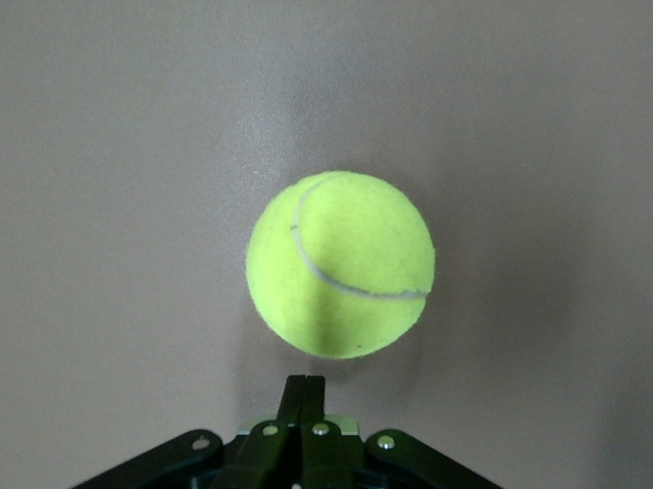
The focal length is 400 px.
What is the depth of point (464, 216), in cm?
16.5
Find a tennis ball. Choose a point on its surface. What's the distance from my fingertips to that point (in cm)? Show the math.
Where the fingertips would meet: at (304, 398), depth ≈ 16.4 cm
Tennis ball: at (341, 265), depth ≈ 11.5 cm
Ahead = object depth - fingertip depth = 11.5 - 16.4 = -4.9 cm
Right of the fingertips ≈ 1.4 cm
Down from the fingertips ≈ -5.7 cm
Total distance = √(ahead² + right² + down²) = √((-4.9)² + 1.4² + (-5.7)²) = 7.6 cm
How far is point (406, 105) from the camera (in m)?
0.162
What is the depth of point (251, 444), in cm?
11.0
